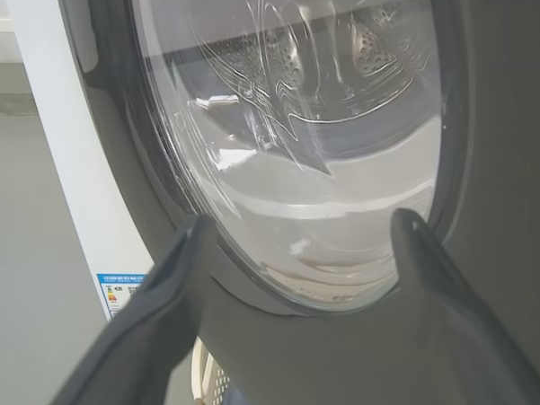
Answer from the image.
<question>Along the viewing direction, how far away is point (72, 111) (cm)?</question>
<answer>Around 45.7 centimetres.</answer>
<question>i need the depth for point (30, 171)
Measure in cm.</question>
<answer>Around 102.6 centimetres.</answer>
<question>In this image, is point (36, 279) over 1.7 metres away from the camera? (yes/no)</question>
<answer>No.</answer>
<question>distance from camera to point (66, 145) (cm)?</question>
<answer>Around 48.2 centimetres.</answer>
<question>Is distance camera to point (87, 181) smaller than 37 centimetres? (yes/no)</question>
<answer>No.</answer>
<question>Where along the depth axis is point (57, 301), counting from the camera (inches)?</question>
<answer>Around 28.8 inches.</answer>
